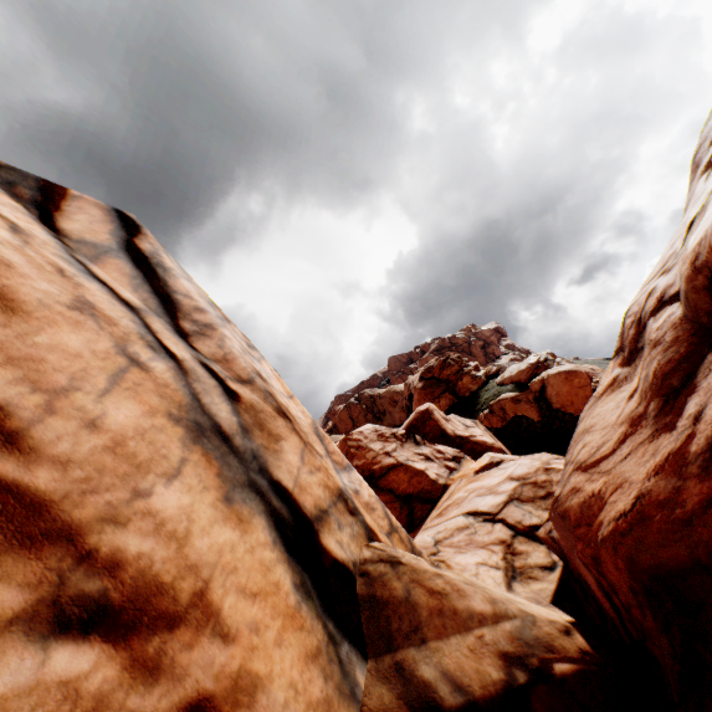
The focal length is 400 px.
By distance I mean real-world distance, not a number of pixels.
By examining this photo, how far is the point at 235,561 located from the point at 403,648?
3.00 meters

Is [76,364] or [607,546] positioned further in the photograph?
[607,546]

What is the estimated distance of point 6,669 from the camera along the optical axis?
2.78 m

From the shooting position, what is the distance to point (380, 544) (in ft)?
26.1

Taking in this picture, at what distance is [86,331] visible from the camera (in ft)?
17.3

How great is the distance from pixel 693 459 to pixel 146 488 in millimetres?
6826

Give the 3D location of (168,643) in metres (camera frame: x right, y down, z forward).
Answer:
(-1.74, 2.68, 3.71)

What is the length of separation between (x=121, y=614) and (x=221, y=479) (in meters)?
2.16

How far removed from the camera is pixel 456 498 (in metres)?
15.6

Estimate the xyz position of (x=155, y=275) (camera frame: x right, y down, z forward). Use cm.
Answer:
(-397, -159, 813)

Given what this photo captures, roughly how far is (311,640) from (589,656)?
3860 millimetres

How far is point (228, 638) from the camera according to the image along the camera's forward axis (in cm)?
421

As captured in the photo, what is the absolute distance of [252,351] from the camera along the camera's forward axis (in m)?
10.1

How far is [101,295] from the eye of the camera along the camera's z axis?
6.27 meters

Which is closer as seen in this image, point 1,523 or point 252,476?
point 1,523

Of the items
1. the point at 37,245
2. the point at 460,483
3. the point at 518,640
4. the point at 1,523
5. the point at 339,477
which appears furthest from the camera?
the point at 460,483

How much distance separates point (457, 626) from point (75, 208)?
977 centimetres

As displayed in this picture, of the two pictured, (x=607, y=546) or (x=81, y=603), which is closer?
(x=81, y=603)

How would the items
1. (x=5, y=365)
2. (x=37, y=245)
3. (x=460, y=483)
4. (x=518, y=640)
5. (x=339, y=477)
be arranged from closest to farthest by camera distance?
1. (x=5, y=365)
2. (x=518, y=640)
3. (x=37, y=245)
4. (x=339, y=477)
5. (x=460, y=483)

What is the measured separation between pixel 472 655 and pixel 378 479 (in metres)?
15.0

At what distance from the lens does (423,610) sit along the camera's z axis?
6194mm

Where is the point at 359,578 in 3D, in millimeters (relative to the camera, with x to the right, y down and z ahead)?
(74, 3866, 6803)

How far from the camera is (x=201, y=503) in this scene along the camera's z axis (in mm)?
5053
